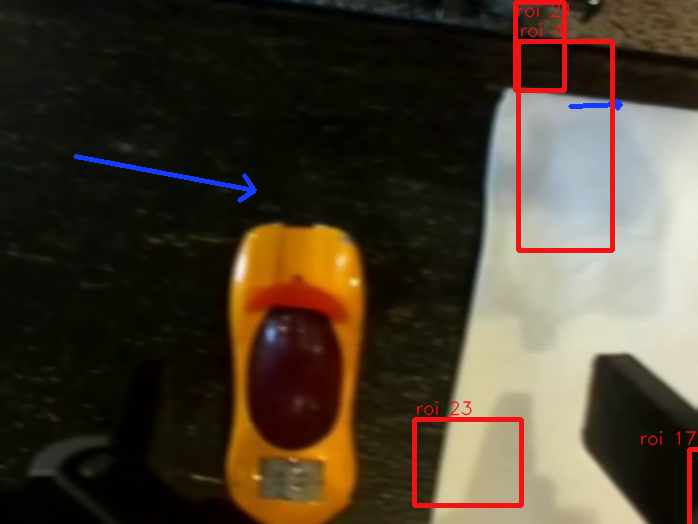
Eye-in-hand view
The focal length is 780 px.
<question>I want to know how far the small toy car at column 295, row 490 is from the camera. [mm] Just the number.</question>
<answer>176</answer>
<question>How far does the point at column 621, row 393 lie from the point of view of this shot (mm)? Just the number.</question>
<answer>154</answer>
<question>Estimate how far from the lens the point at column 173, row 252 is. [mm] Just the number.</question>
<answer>186</answer>
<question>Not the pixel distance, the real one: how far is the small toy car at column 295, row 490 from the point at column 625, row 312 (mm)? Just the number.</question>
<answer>88</answer>
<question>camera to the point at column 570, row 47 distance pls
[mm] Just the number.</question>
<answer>192</answer>
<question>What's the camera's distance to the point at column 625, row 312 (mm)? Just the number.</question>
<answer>196</answer>
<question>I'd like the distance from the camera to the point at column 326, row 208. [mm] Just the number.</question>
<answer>188</answer>
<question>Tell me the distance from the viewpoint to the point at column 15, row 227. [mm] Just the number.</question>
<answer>183</answer>
